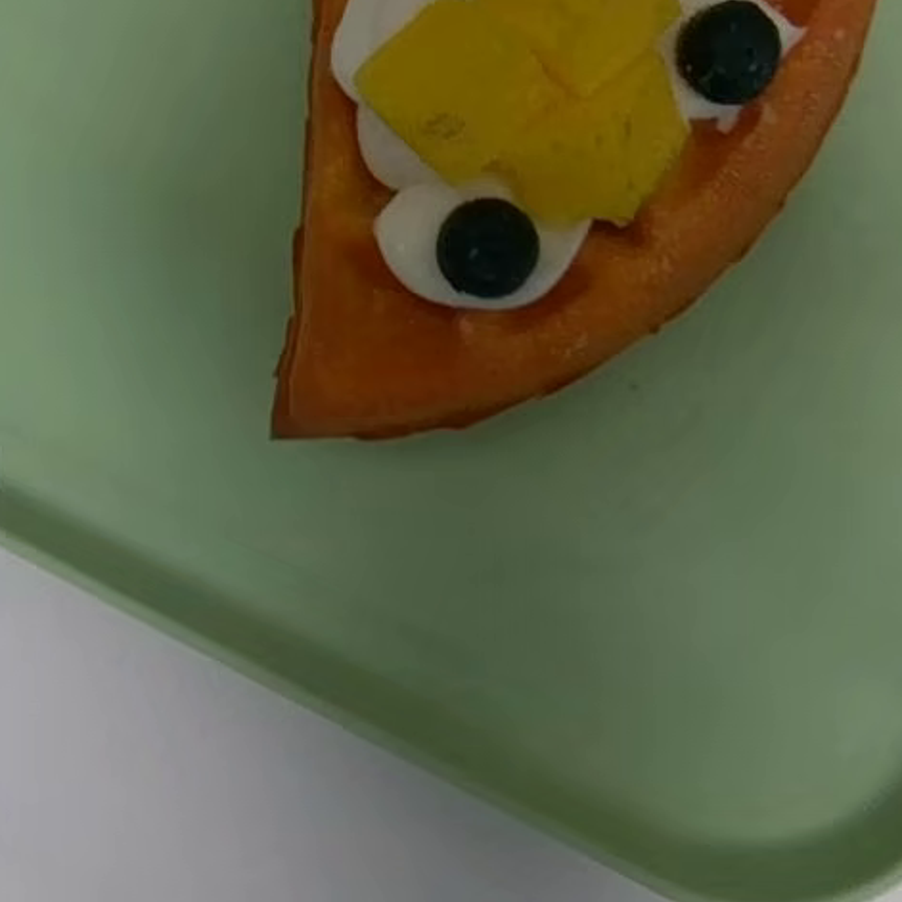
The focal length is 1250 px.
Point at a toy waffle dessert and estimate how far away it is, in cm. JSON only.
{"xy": [585, 45], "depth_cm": 15.1}
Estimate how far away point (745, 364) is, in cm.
20.2
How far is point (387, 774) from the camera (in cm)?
22.5
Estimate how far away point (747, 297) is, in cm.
20.1
